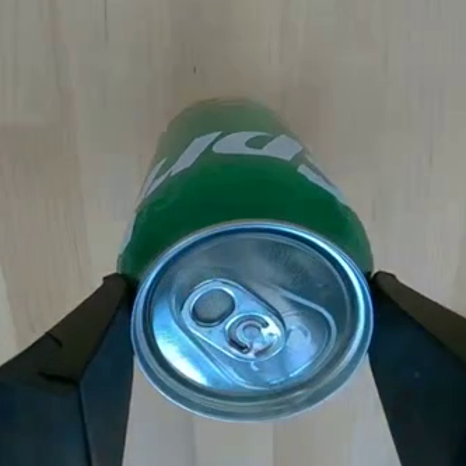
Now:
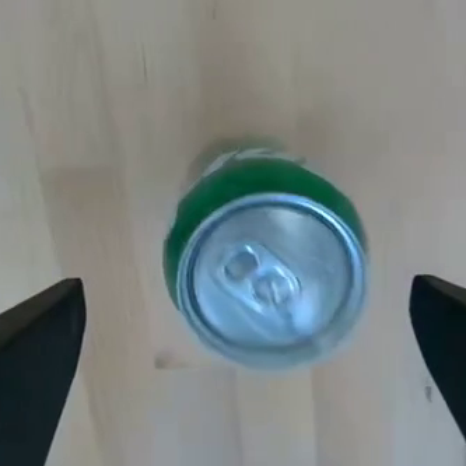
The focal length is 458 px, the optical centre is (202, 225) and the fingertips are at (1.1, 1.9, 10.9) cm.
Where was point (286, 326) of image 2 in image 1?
[264, 376]
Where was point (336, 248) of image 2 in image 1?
[337, 286]
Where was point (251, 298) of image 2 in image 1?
[223, 344]
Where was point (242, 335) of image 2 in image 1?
[208, 380]
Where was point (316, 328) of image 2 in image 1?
[302, 381]
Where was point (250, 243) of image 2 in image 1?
[226, 279]
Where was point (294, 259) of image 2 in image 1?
[281, 301]
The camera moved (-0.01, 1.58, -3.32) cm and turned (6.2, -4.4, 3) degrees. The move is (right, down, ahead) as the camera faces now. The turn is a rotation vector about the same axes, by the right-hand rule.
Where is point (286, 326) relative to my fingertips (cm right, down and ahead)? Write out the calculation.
In image 1: (264, 376)
Lens distortion: small
Without the rotation = (264, 376) rotated by (-6.2, 4.4, -3) degrees = (313, 431)
Disparity in y = 431 − 326 = 105 px
Pixels from centre = 431 − 225 = 206 px
Depth = (focal length × move down − pixels from centre × move ahead) / disparity = (458 × 1.58 − 206 × (-3.32)) / 105 = (723.64 − (-683.92)) / 105 = 1407.56 / 105 = 13.4 cm
Right of the camera = (x − centre x) × depth / focal length = (286 − 202) × 13.4 / 458 = 2.5 cm
Down from the camera = (y − centre y) × depth / focal length = (326 − 225) × 13.4 / 458 = 3.0 cm
Offset = (right, down, depth) − fingertips = (2.5, 3.0, 13.4) − (1.1, 1.9, 10.9) = (1.4, 1.1, 2.5) cm
Is that point where the fingertips would close? no
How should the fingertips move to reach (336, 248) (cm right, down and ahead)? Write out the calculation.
In image 1: (337, 286)
Lens distortion: small
Without the rotation = (337, 286) rotated by (-6.2, 4.4, -3) degrees = (384, 331)
Disparity in y = 331 − 248 = 83 px
Pixels from centre = 331 − 225 = 106 px
Depth = (focal length × move down − pixels from centre × move ahead) / disparity = (458 × 1.58 − 106 × (-3.32)) / 83 = (723.64 − (-351.92)) / 83 = 1075.56 / 83 = 13.0 cm
Right of the camera = (x − centre x) × depth / focal length = (336 − 202) × 13.0 / 458 = 3.8 cm
Down from the camera = (y − centre y) × depth / focal length = (248 − 225) × 13.0 / 458 = 0.7 cm
Offset = (right, down, depth) − fingertips = (3.8, 0.7, 13.0) − (1.1, 1.9, 10.9) = (2.7, -1.2, 2.1) cm
Is that point where the fingertips would close? no
